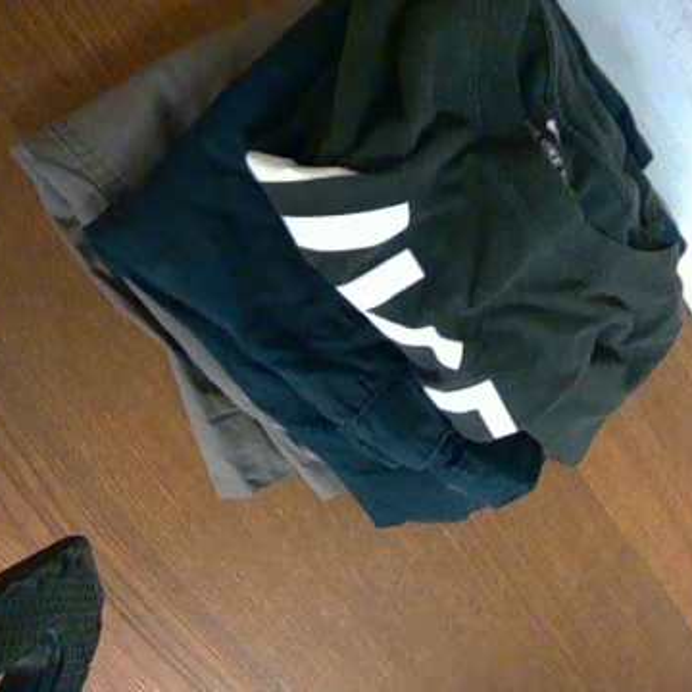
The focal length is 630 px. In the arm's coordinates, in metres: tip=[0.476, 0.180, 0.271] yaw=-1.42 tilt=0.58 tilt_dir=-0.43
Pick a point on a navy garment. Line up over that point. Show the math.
Navy garment: at (189, 237)
Going straight down, the gripper lands at: (244, 420)
Gap right in the image ≈ -0.030 m
Gap up in the image ≈ 0.087 m
Image right, in the arm's axes = (cos(yaw), sin(yaw)) = (cos(-1.42), sin(-1.42)) = (0.150, -0.989)
Image up, in the arm's axes = (-sin(yaw), cos(yaw)) = (0.989, 0.150)
Move = gap right × image right + gap up × image up = -0.030 × (0.150, -0.989) + 0.087 × (0.989, 0.150) = (0.082, 0.043) m
New position = tip + move = (0.476, 0.180) + (0.082, 0.043) = (0.558, 0.223) m
Length of the move = √(0.082² + 0.043²) = 0.093 m
Lined up before the move (within 0.02 m)? 0.093 ≥ 0.02, so no
